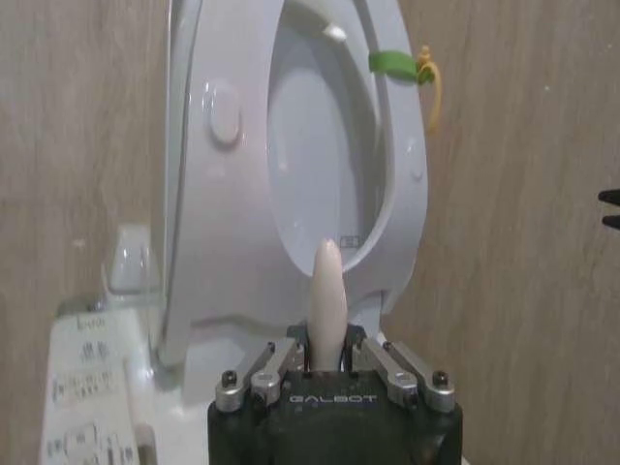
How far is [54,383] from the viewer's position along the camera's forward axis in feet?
0.96

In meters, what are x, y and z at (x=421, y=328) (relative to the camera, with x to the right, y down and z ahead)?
(0.278, 0.183, 0.786)

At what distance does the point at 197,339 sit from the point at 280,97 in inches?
9.84

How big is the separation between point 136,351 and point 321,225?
25.2cm

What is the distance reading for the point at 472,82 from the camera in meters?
0.71

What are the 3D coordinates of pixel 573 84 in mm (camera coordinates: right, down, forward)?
(485, -203, 576)

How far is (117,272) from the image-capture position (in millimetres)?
435

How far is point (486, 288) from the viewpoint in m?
0.68

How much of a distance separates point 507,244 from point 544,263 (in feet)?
0.24

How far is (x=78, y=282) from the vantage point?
545mm

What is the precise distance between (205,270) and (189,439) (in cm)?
14.6

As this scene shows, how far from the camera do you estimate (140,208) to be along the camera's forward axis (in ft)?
1.94

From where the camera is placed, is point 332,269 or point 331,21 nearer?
point 332,269

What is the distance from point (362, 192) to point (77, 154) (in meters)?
0.47

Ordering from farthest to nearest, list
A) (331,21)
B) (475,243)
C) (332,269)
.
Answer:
(475,243) → (331,21) → (332,269)

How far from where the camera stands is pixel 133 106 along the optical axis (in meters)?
0.56

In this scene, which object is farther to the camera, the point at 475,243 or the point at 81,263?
the point at 475,243

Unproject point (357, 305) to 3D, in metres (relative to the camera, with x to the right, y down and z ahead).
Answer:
(0.073, 0.087, 0.497)

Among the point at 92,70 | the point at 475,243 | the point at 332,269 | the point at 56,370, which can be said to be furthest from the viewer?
the point at 475,243

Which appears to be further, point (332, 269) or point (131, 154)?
point (131, 154)

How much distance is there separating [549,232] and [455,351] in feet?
0.89

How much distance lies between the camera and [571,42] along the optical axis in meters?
0.58

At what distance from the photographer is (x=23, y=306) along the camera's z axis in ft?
1.67
